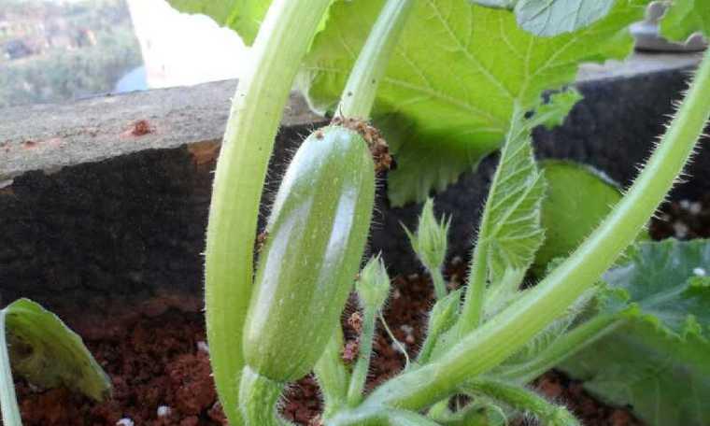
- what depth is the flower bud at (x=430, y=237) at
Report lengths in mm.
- ~633 mm
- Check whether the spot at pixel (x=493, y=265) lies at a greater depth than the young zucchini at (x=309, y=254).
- Yep
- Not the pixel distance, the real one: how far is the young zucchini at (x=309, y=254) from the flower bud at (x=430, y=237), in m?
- ~0.128 m
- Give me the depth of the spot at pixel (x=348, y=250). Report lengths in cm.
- ~52.8 cm
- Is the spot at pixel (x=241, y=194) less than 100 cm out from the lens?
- Yep
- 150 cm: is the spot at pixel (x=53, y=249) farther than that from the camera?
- Nope
